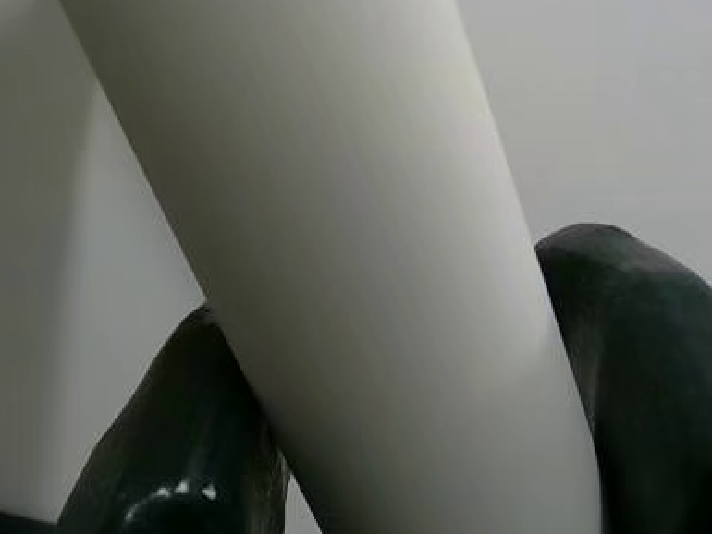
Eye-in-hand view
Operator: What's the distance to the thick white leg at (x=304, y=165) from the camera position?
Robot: roughly 5.9 centimetres
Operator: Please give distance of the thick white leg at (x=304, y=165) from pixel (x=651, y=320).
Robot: roughly 3.3 centimetres
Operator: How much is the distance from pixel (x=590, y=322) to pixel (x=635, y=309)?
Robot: roughly 0.5 centimetres
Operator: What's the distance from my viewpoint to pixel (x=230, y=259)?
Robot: roughly 6.3 centimetres
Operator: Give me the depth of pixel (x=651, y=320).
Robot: roughly 6.6 centimetres
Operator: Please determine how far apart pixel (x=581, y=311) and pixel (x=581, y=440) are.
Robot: roughly 1.2 centimetres
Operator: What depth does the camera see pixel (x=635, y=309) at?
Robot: roughly 6.7 centimetres
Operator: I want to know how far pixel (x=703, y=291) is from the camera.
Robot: roughly 6.9 centimetres
